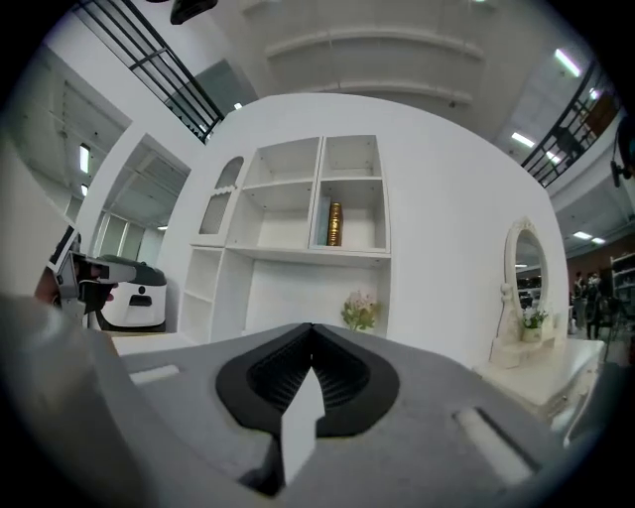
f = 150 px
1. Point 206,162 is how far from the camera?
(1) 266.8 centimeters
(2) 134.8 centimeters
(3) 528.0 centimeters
(2) 134.8 centimeters
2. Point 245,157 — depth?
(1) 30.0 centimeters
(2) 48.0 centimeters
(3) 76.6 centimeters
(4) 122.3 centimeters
(3) 76.6 centimeters
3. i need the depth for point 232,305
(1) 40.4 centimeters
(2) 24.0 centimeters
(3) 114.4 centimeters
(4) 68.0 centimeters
(4) 68.0 centimeters
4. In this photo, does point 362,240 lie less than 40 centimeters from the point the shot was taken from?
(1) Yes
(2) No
(2) No
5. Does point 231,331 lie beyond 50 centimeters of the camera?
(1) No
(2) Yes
(2) Yes
